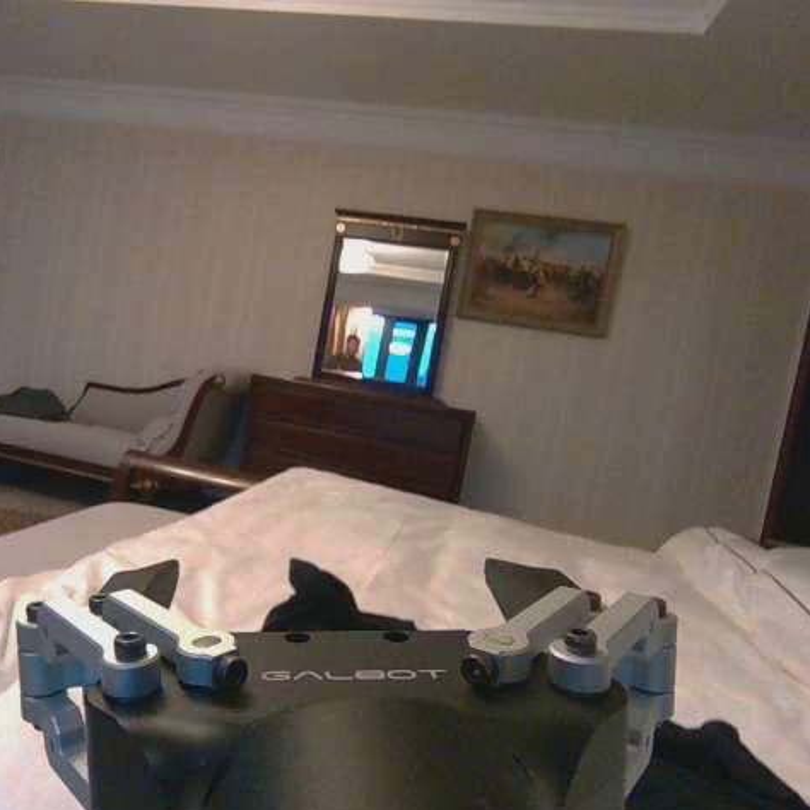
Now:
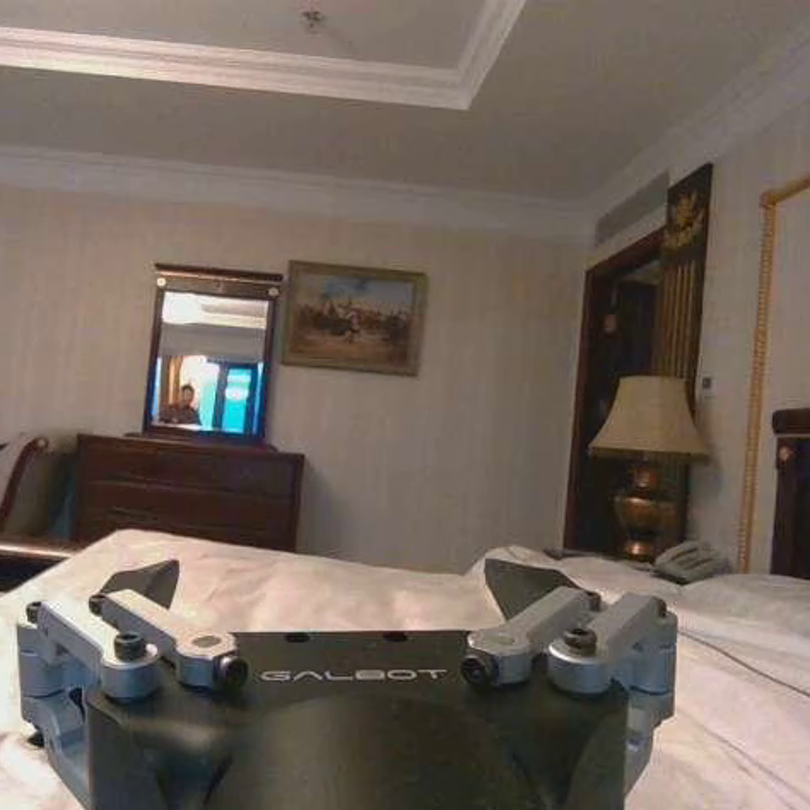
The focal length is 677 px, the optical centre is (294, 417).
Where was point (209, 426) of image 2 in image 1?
[373, 377]
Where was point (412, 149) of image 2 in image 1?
[627, 83]
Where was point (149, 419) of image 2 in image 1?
[319, 365]
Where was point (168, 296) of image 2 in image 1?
[346, 243]
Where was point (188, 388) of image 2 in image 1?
[354, 339]
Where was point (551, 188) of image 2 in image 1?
[796, 126]
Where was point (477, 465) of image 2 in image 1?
[666, 439]
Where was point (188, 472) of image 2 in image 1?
[356, 420]
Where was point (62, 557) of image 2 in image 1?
[239, 488]
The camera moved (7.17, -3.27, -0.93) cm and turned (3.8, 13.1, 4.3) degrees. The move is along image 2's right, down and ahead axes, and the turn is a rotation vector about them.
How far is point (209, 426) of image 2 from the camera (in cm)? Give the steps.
Match in image 1: (373, 377)
Lens distortion: small
With the camera's turn undone = (373, 377) rotated by (-3.8, -13.1, -4.3) degrees = (216, 422)
Disparity in x = 216 − 209 = 7 px, too small to triangulate
Depth by eye ≈ 384.8 cm
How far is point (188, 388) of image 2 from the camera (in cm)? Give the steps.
Match in image 1: (354, 339)
Lens distortion: small
With the camera's turn undone = (354, 339) rotated by (-3.8, -13.1, -4.3) degrees = (194, 386)
Disparity in x = 194 − 188 = 6 px, too small to triangulate
Depth by eye ≈ 385.1 cm
